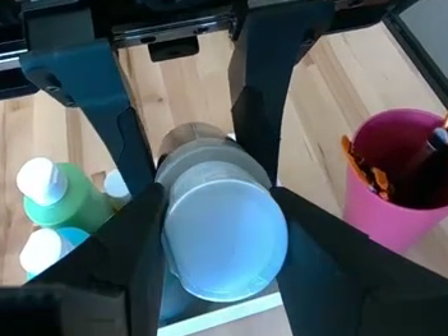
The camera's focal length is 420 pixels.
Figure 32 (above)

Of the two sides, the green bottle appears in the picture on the left.
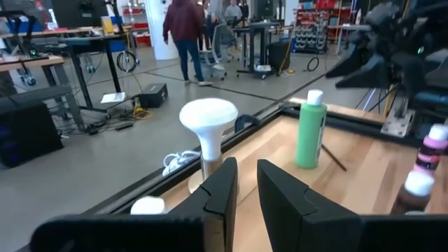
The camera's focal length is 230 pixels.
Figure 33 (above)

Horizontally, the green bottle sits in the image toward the right.
